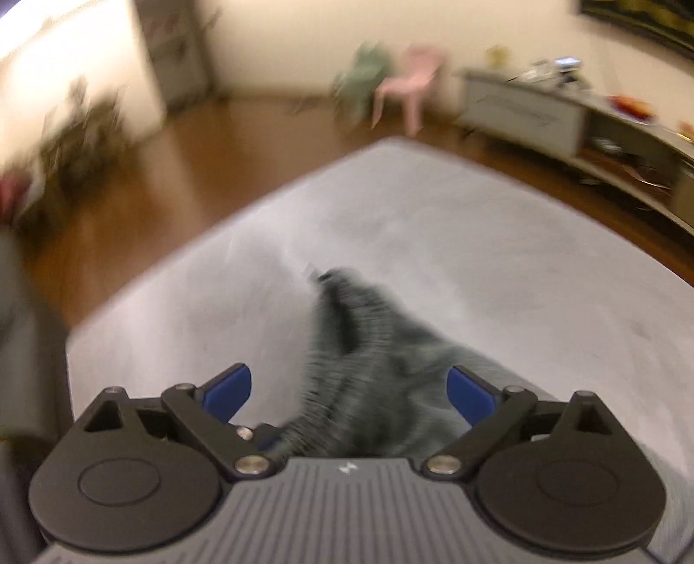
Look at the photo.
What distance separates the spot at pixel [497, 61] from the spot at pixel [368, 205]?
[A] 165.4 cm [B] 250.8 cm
[A]
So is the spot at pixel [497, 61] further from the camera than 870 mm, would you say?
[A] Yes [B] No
[A]
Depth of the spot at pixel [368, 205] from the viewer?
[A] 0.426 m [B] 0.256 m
[A]
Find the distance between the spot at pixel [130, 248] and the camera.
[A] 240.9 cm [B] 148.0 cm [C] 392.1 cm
[B]
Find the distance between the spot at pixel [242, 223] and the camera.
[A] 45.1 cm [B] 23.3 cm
[A]
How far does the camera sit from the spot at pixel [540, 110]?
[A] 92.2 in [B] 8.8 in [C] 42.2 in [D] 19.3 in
[C]
